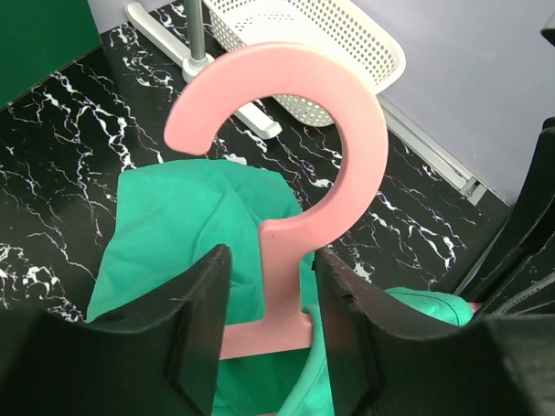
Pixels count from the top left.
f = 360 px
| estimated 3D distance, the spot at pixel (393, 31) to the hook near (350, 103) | 62 centimetres. |
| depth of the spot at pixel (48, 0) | 50 centimetres. |
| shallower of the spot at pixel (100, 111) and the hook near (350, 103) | The hook near (350, 103). |
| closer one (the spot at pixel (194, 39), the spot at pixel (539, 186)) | The spot at pixel (539, 186). |
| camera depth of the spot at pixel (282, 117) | 62 centimetres. |
